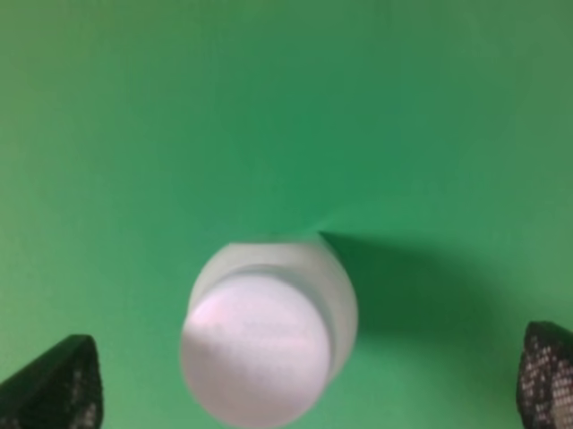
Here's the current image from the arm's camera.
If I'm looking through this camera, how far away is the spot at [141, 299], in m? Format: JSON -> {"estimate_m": 0.304}
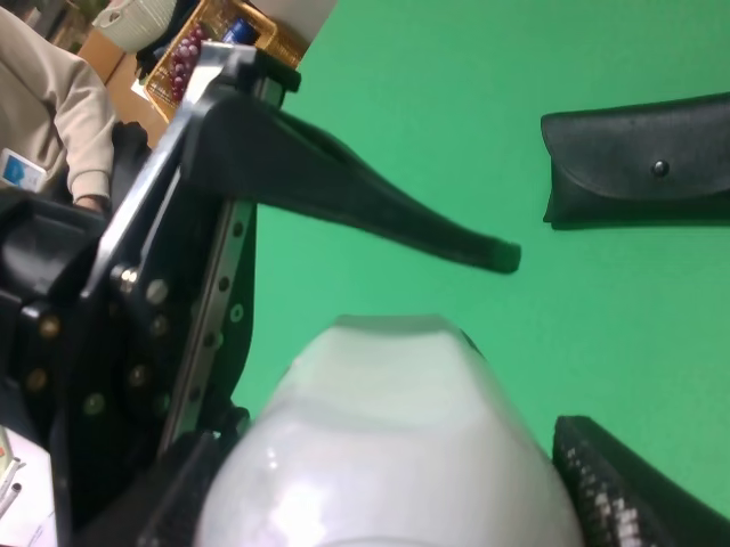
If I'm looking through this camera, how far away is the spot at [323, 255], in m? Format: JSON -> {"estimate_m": 0.665}
